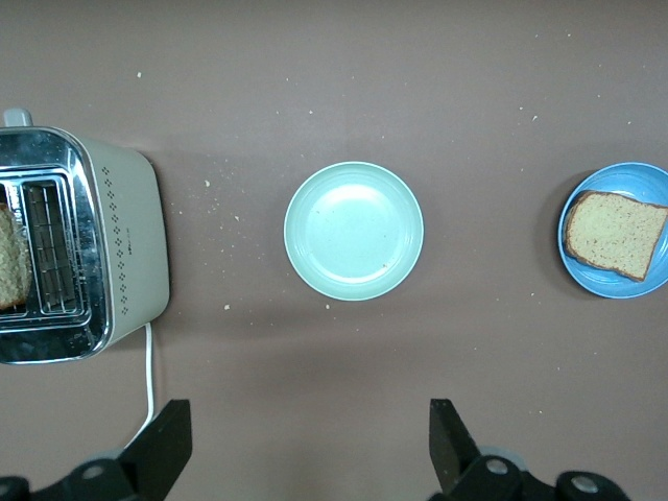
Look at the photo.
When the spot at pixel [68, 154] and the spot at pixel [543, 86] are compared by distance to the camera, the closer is the spot at pixel [68, 154].
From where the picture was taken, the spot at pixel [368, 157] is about 0.584 m away.
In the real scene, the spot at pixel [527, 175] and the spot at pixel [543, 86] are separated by 0.128 m, point to point.
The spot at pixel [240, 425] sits 0.629 m from the camera.
